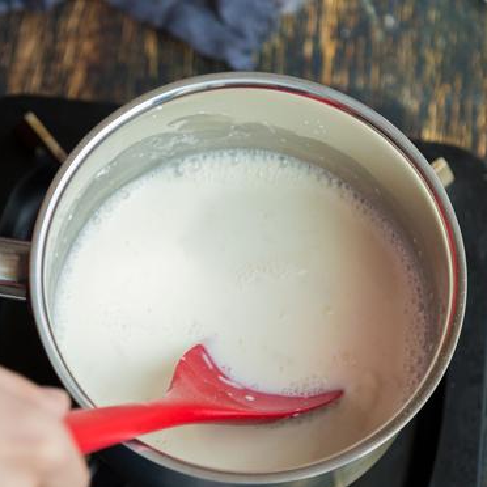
Query: Quick check: width of the pot rim, in mm? Leave out the unit.
Result: 166
Query: How far back from the lens is the red silicone spatula, in mm? Leave out the unit.
Result: 574
